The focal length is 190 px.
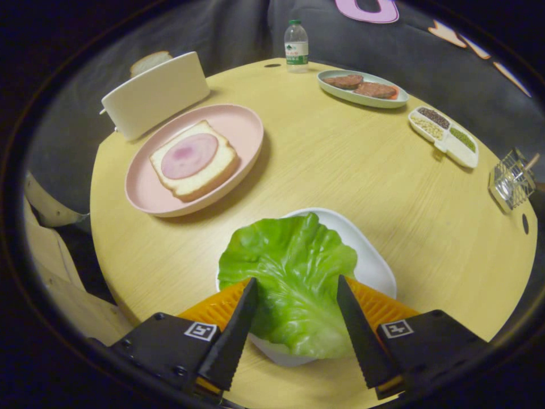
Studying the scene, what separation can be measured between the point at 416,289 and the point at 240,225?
198mm

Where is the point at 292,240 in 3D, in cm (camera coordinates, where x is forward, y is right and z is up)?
(15.0, 1.6, -3.3)

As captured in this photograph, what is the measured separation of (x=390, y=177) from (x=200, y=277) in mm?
252

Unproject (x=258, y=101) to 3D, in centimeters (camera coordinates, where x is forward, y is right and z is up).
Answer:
(31.5, -3.6, 23.1)

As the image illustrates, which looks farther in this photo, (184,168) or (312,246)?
(184,168)

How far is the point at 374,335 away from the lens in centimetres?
5.4

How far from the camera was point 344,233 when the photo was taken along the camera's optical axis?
0.533 feet

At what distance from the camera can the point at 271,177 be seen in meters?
0.21

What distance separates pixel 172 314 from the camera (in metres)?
0.14

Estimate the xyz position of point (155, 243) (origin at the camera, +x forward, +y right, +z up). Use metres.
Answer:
(0.189, -0.145, -0.051)

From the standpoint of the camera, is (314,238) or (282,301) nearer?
(282,301)

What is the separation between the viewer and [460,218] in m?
0.15

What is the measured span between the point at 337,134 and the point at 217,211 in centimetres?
20.1

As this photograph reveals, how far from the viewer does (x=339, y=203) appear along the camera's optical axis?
18.7 cm

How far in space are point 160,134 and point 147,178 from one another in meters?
0.09

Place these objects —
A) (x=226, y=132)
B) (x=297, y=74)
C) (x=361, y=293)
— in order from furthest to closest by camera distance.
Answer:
(x=297, y=74) > (x=226, y=132) > (x=361, y=293)

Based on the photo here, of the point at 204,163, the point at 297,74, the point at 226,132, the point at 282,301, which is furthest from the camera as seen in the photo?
the point at 297,74

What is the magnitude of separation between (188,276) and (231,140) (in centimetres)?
20.2

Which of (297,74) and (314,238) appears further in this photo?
(297,74)

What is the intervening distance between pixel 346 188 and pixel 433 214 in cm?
11.9

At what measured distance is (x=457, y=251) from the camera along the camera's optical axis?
0.13m

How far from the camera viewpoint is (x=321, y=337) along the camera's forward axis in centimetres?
9.7

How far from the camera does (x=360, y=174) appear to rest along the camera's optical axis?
203 millimetres
